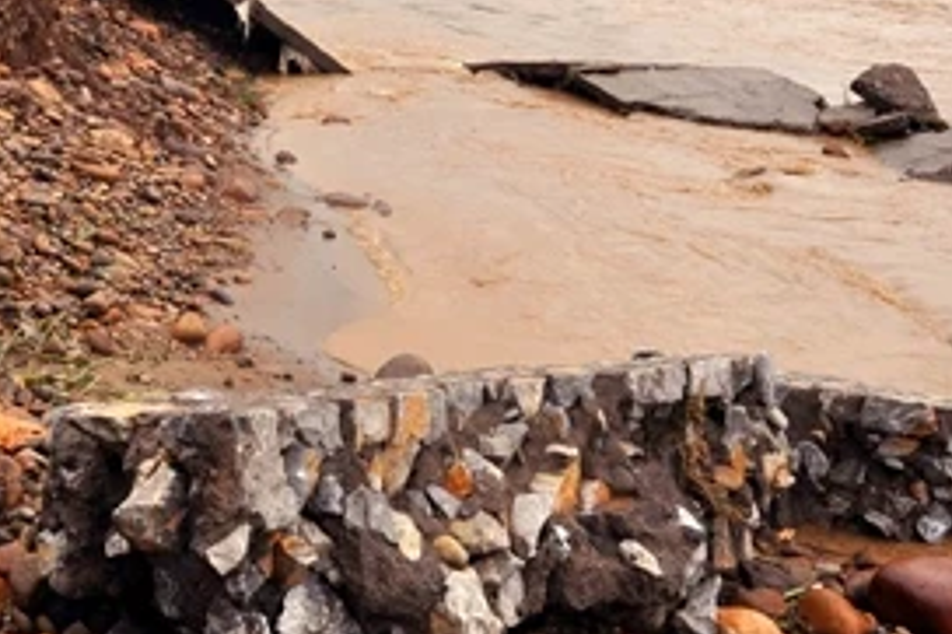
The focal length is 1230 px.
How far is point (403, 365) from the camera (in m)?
6.246
